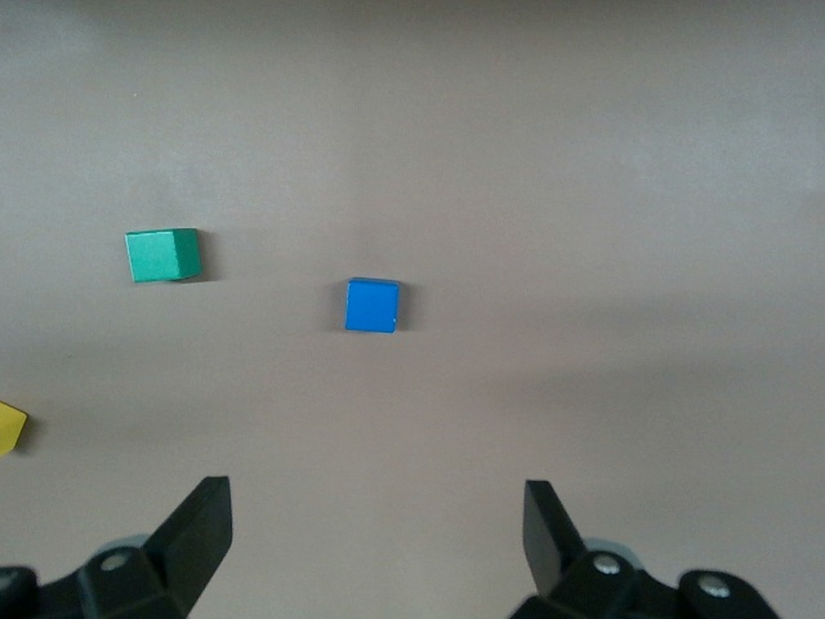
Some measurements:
<question>If the wrist camera were rolled a full turn about its viewing axis before the shot, which side of the green cube at <161, 254> would the blue block at <370, 297> appear on, right or left?</question>
<answer>Right</answer>
<question>A hand sweeping in sideways from the left side of the frame would come level with which one first, the green cube at <161, 254> or the blue block at <370, 297>?</question>
<answer>The green cube</answer>
